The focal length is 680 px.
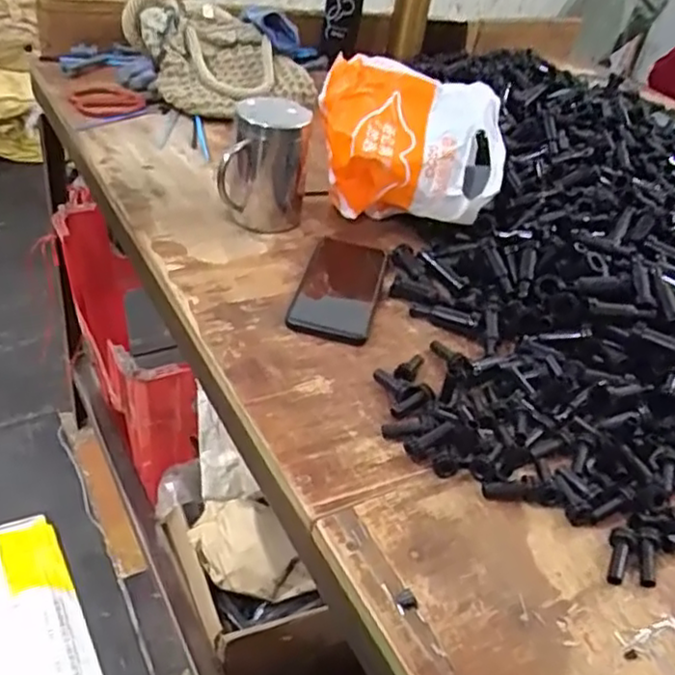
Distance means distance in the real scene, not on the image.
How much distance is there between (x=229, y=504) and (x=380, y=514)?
1.810ft

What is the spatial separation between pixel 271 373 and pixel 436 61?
30.54 inches

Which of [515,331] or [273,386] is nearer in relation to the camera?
[273,386]

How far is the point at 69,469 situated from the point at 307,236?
863 mm

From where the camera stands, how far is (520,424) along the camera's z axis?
0.527 metres

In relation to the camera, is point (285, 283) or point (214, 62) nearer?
point (285, 283)

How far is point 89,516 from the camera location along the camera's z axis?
1.257 metres

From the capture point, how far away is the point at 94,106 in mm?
914

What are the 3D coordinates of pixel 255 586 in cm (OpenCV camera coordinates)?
(-11.4, 34.6, 94.6)

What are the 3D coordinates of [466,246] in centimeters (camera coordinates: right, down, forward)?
(13.5, -9.5, 71.4)

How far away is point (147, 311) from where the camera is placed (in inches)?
55.60

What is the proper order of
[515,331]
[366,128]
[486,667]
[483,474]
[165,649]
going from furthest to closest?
1. [165,649]
2. [366,128]
3. [515,331]
4. [483,474]
5. [486,667]

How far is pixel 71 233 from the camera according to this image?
109.2 cm

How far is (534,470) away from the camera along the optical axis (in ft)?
1.642

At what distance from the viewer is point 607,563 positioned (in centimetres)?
45.0

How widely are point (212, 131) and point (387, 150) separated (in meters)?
0.298

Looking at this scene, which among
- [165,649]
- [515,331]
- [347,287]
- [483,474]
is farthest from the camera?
[165,649]

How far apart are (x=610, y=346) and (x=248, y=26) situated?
28.57 inches

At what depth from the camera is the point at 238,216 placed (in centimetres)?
71.2

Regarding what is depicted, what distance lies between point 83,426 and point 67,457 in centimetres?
6.7

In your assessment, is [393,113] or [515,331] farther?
[393,113]

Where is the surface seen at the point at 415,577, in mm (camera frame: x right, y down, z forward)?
(48, 148, 422)

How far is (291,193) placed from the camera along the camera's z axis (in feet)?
2.418
